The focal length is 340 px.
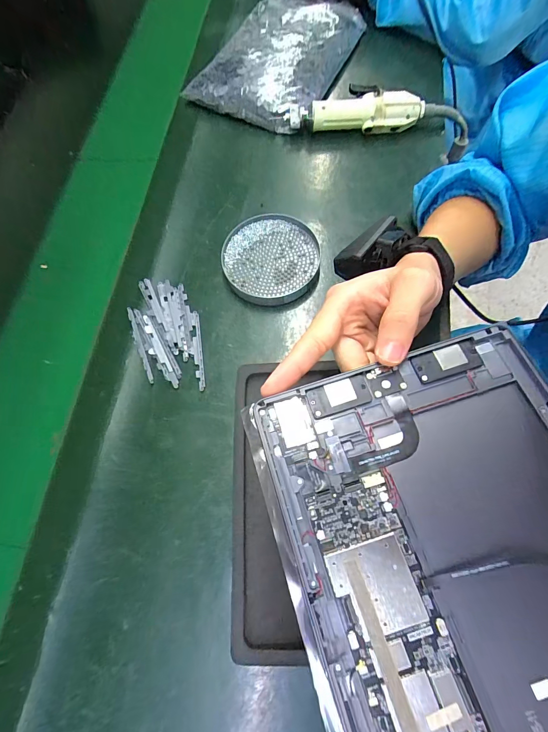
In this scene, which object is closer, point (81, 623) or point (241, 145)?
point (81, 623)

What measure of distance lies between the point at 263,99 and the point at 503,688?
61.4 centimetres

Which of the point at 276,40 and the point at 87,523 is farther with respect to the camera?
the point at 276,40

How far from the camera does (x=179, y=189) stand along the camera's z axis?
17.89 inches

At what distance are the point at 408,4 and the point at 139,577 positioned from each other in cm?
83.7

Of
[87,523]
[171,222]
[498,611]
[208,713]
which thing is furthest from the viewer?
[171,222]

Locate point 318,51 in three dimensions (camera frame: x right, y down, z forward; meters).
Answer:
(0.066, -0.461, 0.500)

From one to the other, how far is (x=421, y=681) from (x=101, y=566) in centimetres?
28.1

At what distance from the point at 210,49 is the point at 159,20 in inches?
23.42

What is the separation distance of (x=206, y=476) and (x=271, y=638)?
143mm

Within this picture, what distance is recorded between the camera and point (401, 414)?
0.669 feet

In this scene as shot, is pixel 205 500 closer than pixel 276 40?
Yes

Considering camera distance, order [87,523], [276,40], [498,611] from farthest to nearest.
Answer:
[276,40] → [87,523] → [498,611]

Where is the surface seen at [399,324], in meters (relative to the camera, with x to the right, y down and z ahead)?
(0.075, -0.025, 0.204)

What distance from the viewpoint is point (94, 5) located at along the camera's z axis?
0.735m

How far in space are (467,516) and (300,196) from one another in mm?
404

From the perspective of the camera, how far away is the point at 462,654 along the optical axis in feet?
0.511

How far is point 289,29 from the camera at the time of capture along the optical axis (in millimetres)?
514

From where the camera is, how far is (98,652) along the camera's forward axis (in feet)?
0.962

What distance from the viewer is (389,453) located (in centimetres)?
19.6

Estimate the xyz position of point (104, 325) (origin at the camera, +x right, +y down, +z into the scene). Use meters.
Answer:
(-0.196, -0.047, 0.392)

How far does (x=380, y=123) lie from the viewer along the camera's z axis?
463mm

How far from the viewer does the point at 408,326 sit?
0.667 ft
